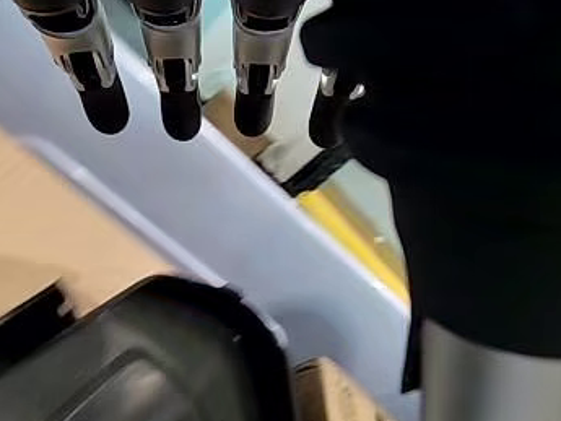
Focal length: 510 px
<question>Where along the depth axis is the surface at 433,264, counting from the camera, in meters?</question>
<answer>The surface at 433,264 sits about 0.07 meters away.</answer>
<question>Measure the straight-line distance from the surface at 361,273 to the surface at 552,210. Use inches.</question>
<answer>Around 14 inches.</answer>
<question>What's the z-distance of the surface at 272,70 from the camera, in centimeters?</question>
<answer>Depth: 17 centimeters.</answer>
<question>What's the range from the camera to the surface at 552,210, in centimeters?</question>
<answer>It's roughly 6 centimeters from the lens.</answer>
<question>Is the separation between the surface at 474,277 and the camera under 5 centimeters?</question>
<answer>No.</answer>
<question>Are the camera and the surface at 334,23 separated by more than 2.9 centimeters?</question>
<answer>Yes.</answer>
